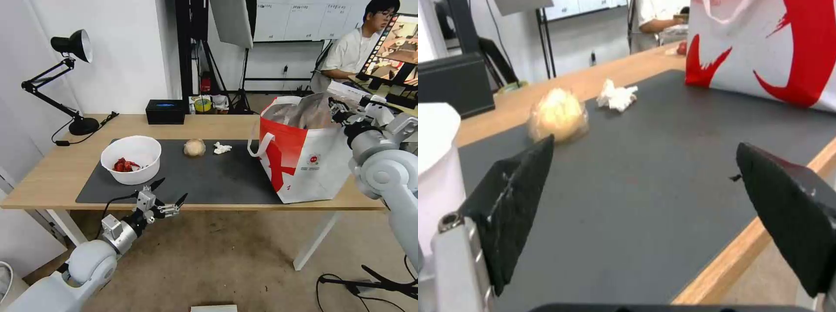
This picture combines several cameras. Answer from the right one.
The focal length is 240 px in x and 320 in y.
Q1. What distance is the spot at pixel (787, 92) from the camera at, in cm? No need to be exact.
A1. 37 cm

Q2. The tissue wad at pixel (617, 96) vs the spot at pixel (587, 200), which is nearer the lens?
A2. the spot at pixel (587, 200)

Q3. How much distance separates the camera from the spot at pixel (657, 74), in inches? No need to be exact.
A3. 24 in

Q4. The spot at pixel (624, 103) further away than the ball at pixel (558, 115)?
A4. yes

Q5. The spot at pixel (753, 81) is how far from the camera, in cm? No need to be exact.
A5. 40 cm

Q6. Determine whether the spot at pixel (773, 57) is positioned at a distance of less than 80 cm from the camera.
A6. yes

